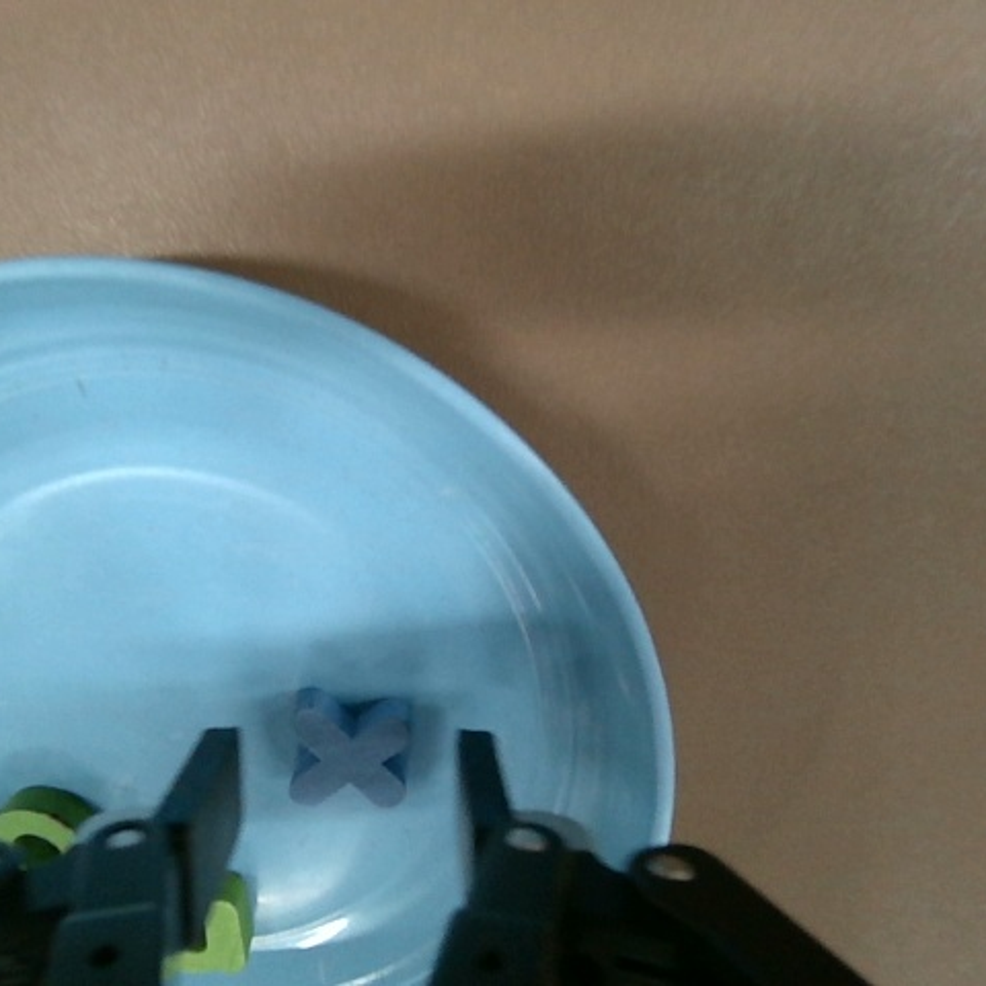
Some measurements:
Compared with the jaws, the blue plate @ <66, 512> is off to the left.
